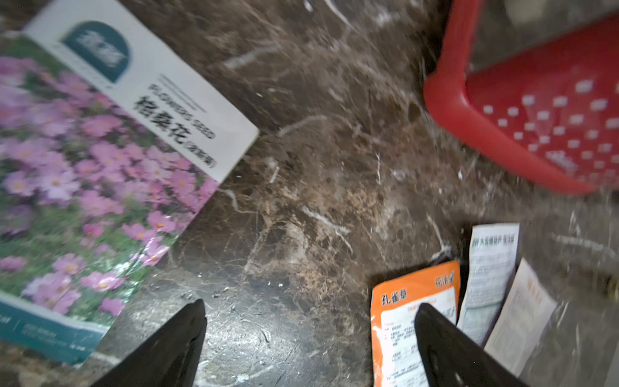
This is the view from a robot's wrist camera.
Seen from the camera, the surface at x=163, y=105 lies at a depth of 13 centimetres.
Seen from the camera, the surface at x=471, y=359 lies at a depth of 6 centimetres.
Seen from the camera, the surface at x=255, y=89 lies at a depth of 15 centimetres.
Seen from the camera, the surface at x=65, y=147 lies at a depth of 12 centimetres.
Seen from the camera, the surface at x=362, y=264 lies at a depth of 19 centimetres.
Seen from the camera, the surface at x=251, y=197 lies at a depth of 16 centimetres.
